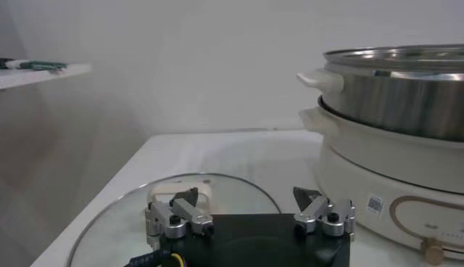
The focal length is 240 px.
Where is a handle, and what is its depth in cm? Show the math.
Position in the image: (321, 79)
Endpoints: (300, 80), (343, 80)
Apparent size = 343 - 300 = 43 px
Real size ≈ 5.2 cm
Distance from the camera = focal length × real size / apparent size = 240 × 5.2 / 43 = 29.0 cm
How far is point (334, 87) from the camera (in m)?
0.293
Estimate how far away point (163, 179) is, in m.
0.456
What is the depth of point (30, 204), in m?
0.807
